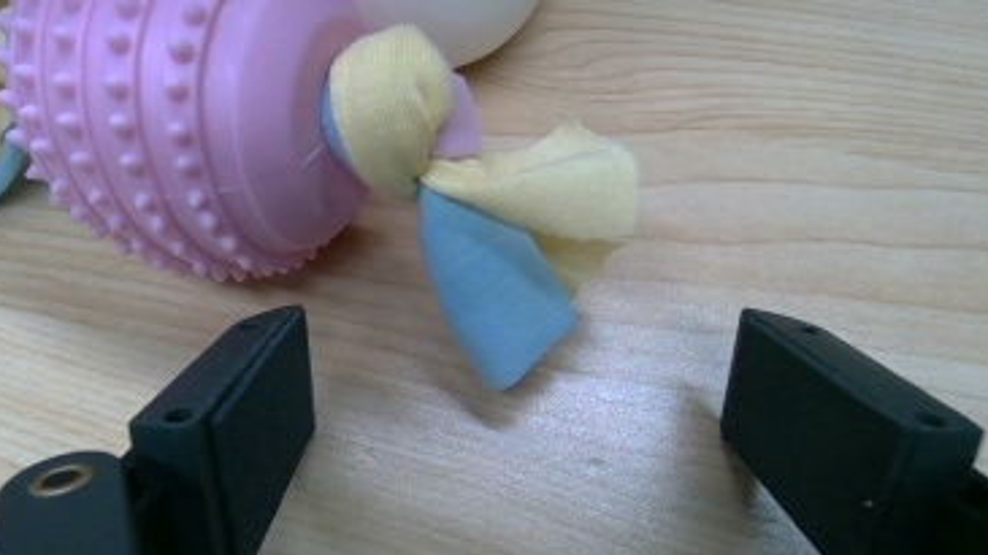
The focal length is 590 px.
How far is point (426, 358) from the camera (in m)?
0.108
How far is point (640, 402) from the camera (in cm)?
10.5
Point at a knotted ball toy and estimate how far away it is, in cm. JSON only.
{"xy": [217, 115], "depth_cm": 7.5}
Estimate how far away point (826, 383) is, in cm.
7.0
